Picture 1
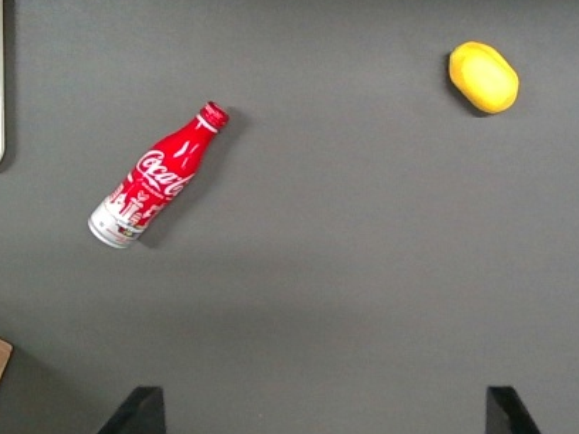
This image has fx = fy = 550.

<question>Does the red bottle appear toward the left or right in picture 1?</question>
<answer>left</answer>
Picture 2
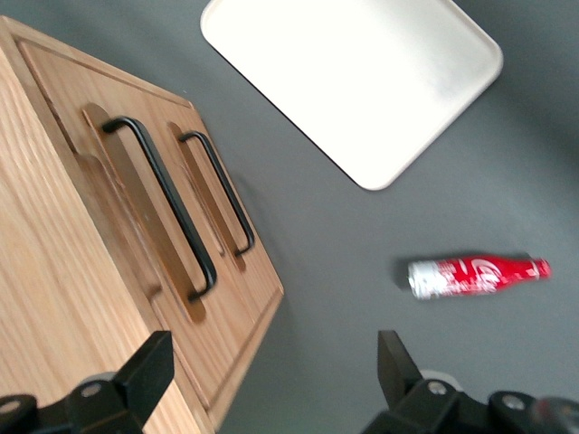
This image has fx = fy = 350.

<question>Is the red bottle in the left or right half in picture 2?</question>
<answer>right</answer>
